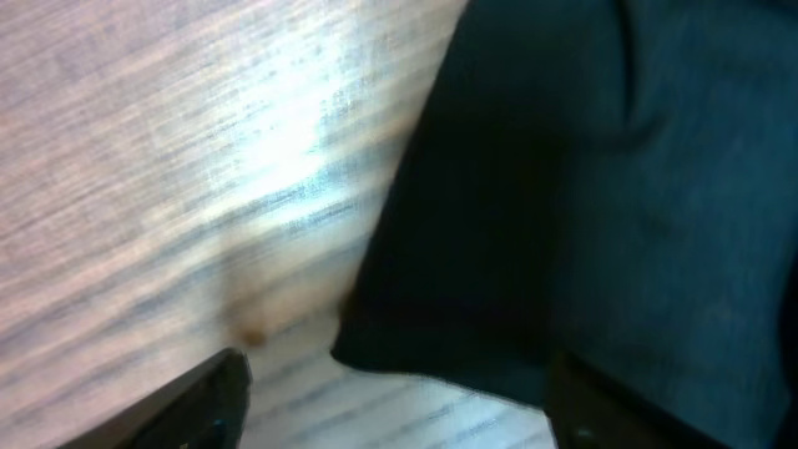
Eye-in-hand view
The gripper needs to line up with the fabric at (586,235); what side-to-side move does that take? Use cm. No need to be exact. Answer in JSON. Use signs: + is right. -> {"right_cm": 5}
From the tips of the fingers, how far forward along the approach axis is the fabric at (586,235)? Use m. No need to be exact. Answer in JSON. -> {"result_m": 0.02}
